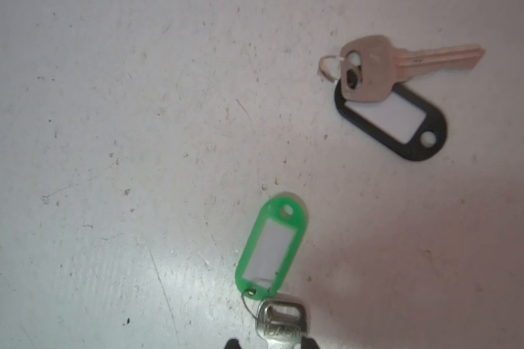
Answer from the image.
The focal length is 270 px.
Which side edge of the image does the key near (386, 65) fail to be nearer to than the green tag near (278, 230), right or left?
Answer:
left
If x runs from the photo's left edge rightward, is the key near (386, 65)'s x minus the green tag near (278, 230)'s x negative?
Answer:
no
